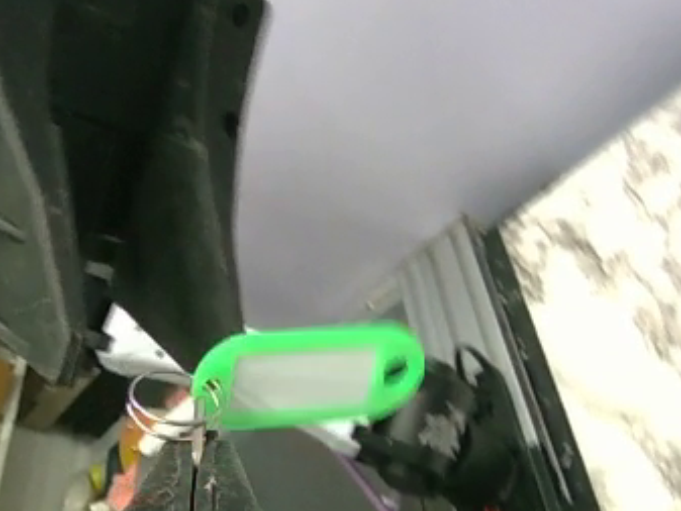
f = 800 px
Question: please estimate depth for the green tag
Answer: 15.3 centimeters

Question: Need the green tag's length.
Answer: 4.7 centimeters

